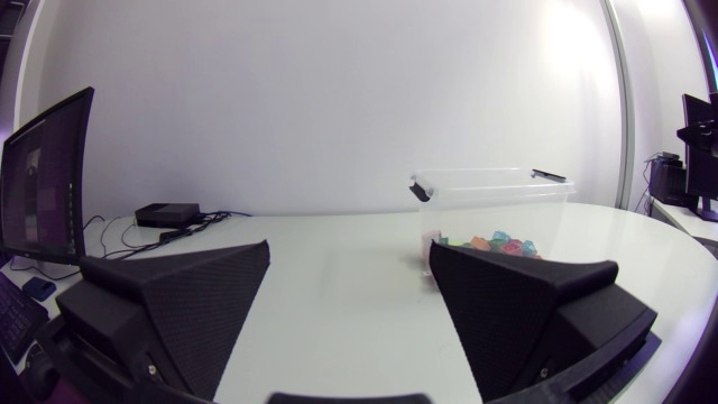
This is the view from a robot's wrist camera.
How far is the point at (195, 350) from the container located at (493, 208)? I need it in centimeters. 37.8 centimeters
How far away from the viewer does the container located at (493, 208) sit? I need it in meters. 0.329 meters
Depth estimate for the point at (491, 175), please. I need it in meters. 0.482 meters
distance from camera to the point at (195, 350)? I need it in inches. 2.0 inches
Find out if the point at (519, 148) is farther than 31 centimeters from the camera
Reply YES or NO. YES
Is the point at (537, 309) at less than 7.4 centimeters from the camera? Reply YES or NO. YES
